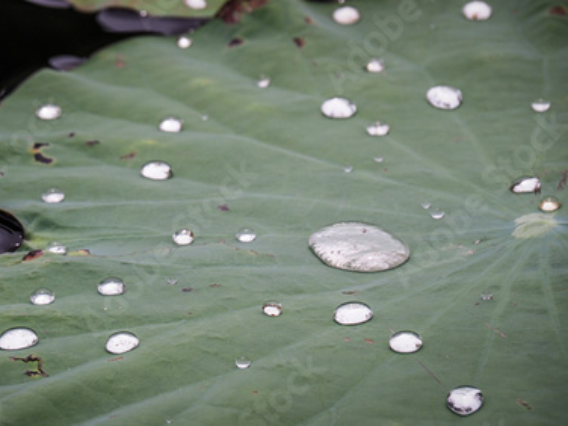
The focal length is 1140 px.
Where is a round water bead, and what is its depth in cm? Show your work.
Location: (358, 246)
Opposite edges: (308, 240), (410, 254)
Size in the image = √((410 − 308)² + (254 − 240)²) = 103 px
True size ≈ 2.7 cm
Depth = focal length × true size / size in the image = 1140 × 2.7 / 103 = 29.9 cm
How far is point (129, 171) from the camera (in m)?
0.344
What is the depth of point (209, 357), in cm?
28.0
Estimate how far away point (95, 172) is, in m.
0.344
